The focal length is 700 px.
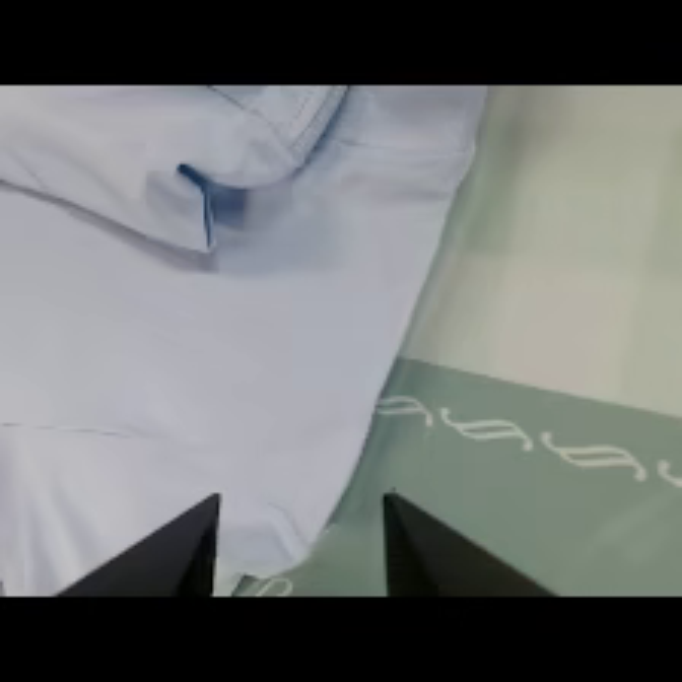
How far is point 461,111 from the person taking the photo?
21.3cm

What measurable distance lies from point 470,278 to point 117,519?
8.67 inches

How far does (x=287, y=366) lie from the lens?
27.6 cm

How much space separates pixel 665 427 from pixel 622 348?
2.7 cm

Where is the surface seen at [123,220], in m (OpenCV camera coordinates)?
(-0.075, -0.069, 0.303)

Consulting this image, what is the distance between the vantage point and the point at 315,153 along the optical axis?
0.794 ft

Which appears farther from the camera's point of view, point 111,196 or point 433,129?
point 111,196

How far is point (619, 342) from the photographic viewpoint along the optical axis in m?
0.211

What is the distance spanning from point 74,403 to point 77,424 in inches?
0.45

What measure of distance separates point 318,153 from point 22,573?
293 mm

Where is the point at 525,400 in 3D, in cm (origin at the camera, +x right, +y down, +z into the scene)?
(7.6, 0.7, 23.1)

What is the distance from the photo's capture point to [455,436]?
0.812 feet

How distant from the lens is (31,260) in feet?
1.125

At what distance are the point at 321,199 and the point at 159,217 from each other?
0.077 meters

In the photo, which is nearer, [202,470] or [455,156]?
[455,156]

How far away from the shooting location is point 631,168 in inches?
7.71

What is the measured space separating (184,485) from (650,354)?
0.205m

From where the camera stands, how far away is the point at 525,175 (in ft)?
0.688

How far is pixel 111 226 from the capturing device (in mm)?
311

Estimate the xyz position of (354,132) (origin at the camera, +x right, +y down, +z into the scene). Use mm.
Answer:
(19, -82, 231)
